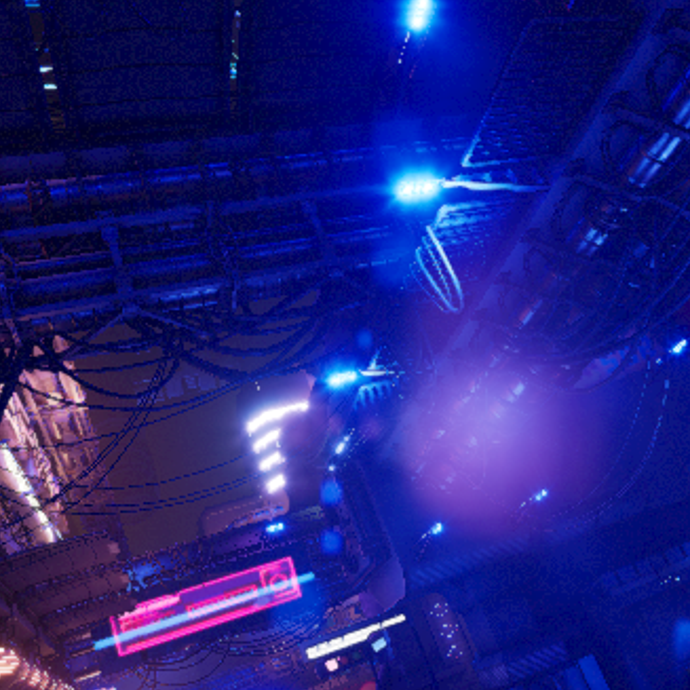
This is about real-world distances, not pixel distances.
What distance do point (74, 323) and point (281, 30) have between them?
28.4 ft

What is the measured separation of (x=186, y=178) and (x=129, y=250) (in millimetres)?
2382

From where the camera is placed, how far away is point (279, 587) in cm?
4287

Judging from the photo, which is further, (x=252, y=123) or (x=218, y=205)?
(x=252, y=123)

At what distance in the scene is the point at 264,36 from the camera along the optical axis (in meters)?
17.4

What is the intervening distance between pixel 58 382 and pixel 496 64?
2805 cm

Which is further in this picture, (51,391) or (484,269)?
(51,391)

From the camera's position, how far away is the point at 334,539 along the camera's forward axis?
29437mm

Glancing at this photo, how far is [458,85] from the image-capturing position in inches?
821

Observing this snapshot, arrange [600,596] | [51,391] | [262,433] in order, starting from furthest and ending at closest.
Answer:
[262,433] → [51,391] → [600,596]

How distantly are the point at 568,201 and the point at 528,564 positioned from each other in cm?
1858

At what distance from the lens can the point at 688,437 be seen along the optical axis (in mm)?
30904

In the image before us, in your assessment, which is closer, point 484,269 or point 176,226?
point 484,269

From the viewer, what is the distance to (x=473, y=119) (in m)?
21.4

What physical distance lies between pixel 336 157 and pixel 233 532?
27.0 m

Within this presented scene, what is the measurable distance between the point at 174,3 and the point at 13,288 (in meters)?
7.19

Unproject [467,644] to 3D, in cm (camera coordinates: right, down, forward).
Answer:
(823, 2019, 4310)

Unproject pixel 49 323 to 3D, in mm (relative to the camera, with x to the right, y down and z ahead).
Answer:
(-6703, -396, 15561)

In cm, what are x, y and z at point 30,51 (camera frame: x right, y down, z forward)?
(-683, -625, 1564)

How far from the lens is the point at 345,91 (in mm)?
19546

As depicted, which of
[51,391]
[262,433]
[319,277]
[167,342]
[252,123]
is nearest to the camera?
[167,342]

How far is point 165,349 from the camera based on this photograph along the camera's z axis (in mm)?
16264

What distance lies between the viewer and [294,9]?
17.1 metres
